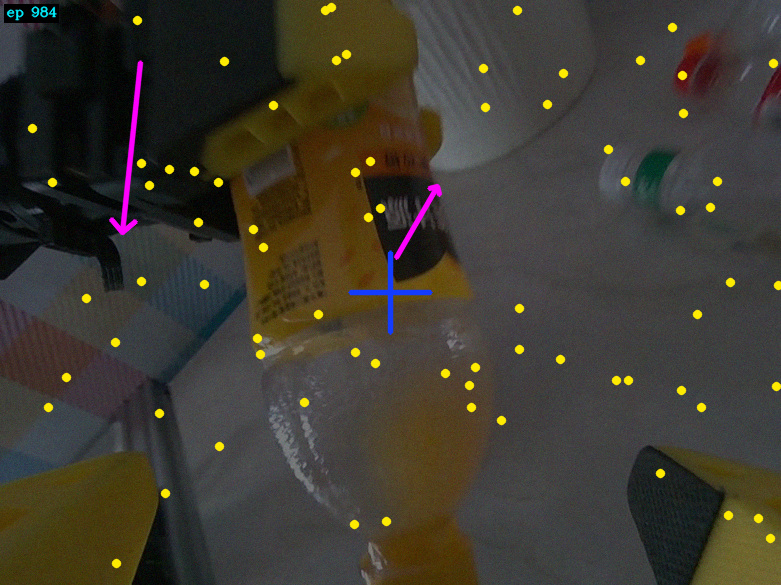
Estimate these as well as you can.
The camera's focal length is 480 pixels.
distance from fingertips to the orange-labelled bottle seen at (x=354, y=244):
5.4 centimeters
